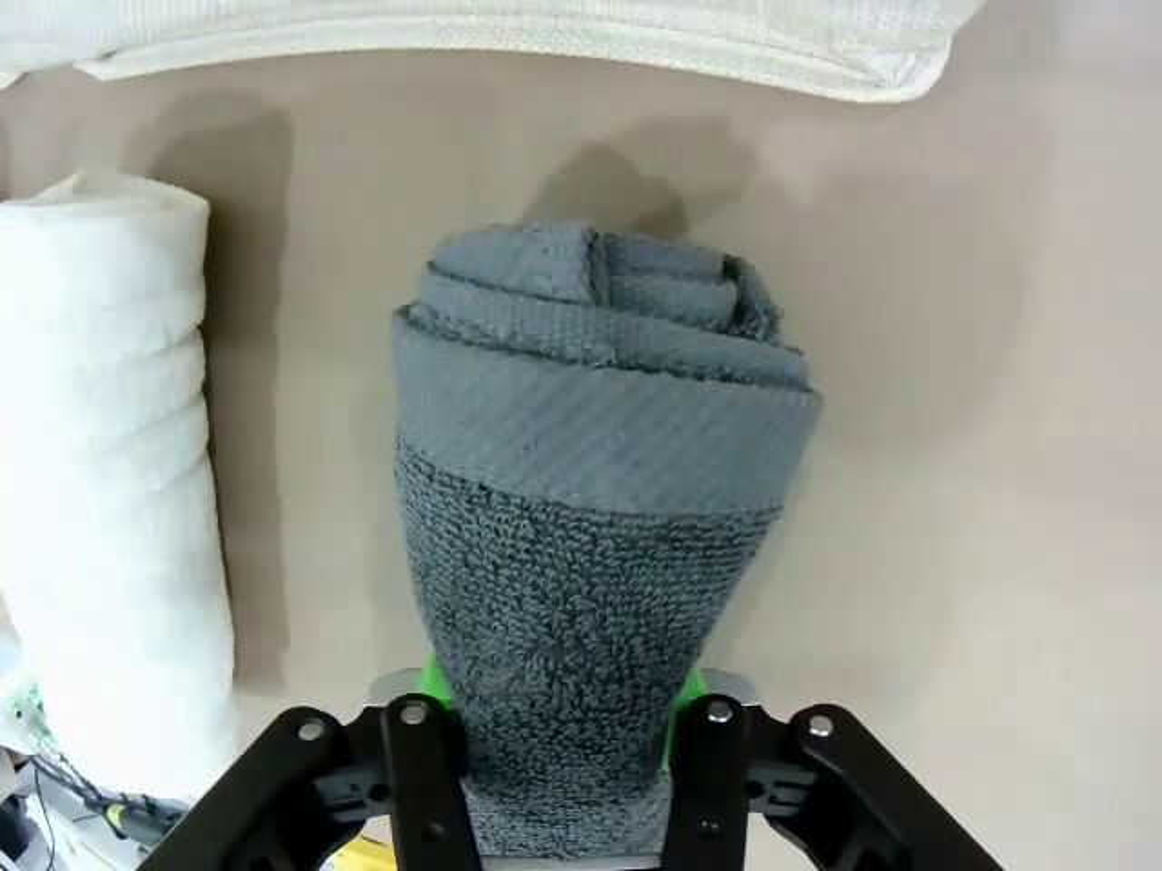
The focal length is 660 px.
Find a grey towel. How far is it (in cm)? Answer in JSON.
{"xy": [607, 400], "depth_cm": 8.9}
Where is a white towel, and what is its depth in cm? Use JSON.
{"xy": [111, 552], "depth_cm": 15.0}
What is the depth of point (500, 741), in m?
0.112
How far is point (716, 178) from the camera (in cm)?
14.5
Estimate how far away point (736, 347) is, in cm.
9.5
